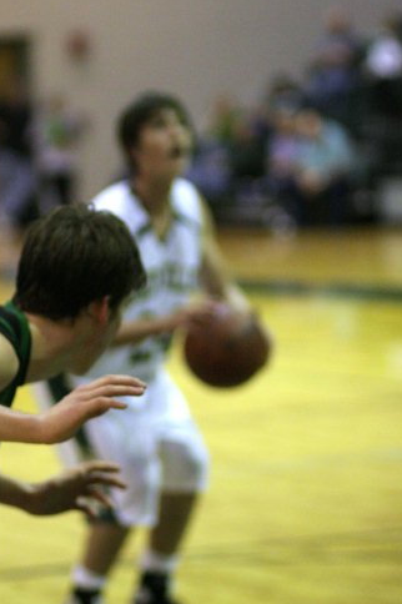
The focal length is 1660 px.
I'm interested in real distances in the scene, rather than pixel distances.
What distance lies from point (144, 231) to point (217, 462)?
274 centimetres

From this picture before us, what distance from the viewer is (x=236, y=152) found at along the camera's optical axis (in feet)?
66.2

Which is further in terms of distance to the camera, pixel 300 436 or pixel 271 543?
pixel 300 436

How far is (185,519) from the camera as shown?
5281 mm

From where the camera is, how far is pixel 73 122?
22360 mm

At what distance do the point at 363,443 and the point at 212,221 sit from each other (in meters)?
12.4

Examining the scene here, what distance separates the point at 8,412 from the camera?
8.73 feet

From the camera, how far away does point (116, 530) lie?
5.08 metres

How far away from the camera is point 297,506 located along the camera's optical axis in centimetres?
683

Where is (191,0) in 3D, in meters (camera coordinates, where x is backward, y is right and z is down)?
(-23.16, -0.13, -4.22)

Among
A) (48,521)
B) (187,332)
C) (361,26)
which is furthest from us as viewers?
(361,26)

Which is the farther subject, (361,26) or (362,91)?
(361,26)

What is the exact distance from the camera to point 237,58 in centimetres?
2368

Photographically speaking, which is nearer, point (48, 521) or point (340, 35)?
point (48, 521)

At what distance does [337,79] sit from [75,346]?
1782 centimetres

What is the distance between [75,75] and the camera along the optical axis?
74.4 ft

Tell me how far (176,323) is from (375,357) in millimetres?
6128

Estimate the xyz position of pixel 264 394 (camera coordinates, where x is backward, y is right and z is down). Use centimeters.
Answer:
(-974, 37, 55)

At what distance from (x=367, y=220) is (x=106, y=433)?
14.9m

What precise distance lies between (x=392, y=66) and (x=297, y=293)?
21.2 ft

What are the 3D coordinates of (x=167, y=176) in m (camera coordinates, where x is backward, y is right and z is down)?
(-5.28, -0.11, -0.40)

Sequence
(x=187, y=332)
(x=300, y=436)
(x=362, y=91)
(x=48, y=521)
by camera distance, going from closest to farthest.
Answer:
(x=187, y=332) → (x=48, y=521) → (x=300, y=436) → (x=362, y=91)

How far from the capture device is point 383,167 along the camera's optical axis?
19.9 m
